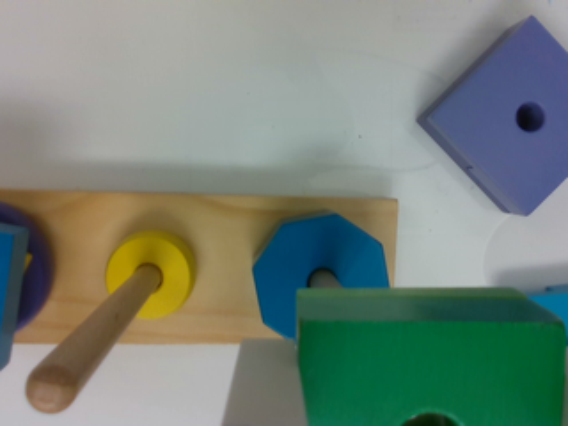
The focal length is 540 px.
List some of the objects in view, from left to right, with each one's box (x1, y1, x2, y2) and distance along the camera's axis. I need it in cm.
- wooden peg board: [0, 192, 398, 344]; 30.3 cm
- purple round disc: [0, 202, 53, 330]; 29.0 cm
- blue heptagon block: [0, 224, 28, 369]; 24.7 cm
- yellow round ring: [106, 231, 195, 320]; 28.9 cm
- blue heptagon block: [254, 213, 389, 339]; 28.2 cm
- blue heptagon block: [417, 16, 568, 215]; 30.6 cm

